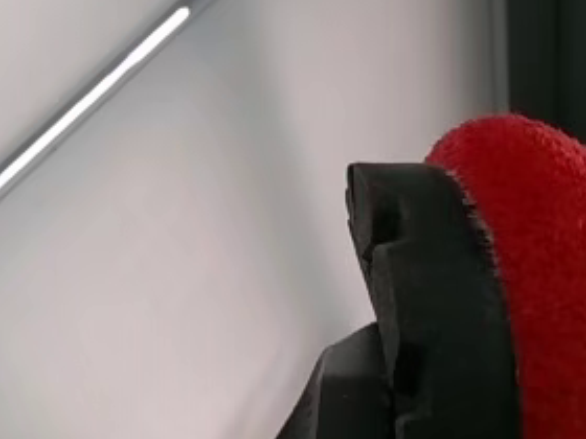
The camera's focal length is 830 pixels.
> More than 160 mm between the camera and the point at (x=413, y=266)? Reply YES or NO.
NO
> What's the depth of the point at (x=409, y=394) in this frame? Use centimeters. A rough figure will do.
7 cm
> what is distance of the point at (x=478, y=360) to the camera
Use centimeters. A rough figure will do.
6 cm
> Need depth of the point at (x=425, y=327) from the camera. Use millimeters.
66 mm
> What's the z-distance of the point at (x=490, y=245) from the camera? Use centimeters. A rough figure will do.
7 cm
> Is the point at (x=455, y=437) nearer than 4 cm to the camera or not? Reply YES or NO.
NO
